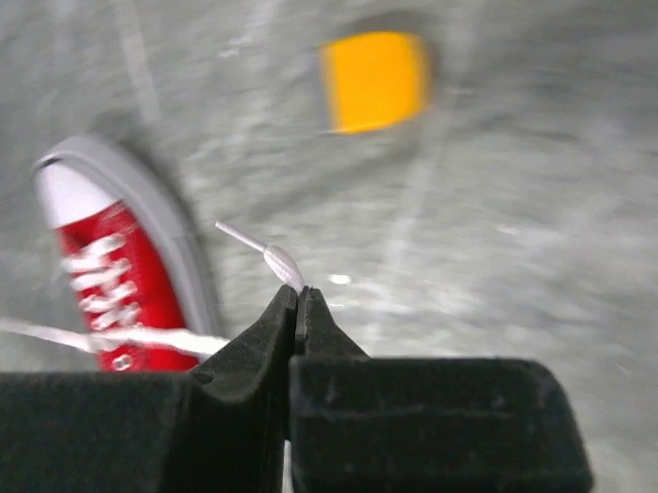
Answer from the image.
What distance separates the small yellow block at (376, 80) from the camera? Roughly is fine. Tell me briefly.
From the viewpoint of this photo, the small yellow block at (376, 80) is 20 cm away.
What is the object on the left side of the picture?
A red and white sneaker
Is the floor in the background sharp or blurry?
Blurry
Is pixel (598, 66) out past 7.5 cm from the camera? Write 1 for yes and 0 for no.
1
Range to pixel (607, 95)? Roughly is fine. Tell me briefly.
In camera coordinates, pixel (607, 95) has a depth of 19 cm.
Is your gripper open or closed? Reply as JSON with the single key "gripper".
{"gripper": "closed"}
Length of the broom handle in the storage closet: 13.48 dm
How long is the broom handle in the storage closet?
The broom handle in the storage closet is 13.48 dm long.
